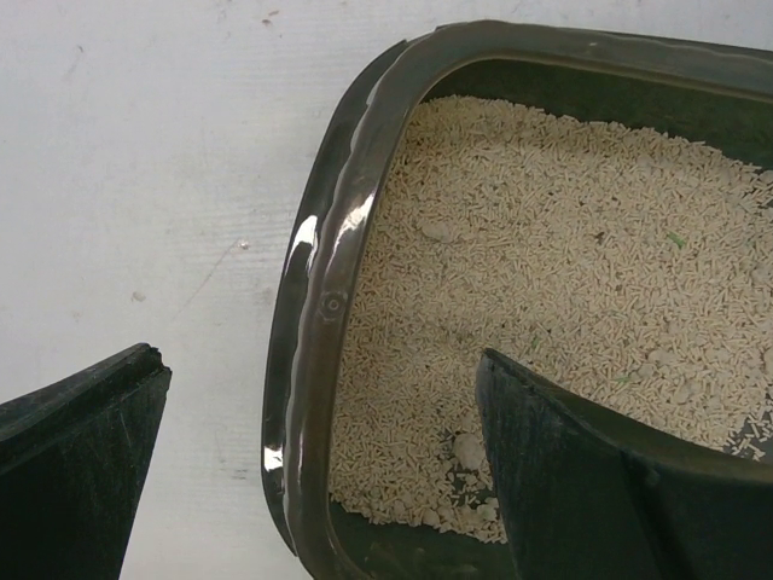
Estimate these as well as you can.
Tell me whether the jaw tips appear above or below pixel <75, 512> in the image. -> above
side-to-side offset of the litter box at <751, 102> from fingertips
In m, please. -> right 0.169 m
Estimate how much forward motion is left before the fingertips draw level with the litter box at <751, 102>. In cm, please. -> approximately 10.9 cm
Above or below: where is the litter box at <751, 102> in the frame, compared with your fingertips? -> above
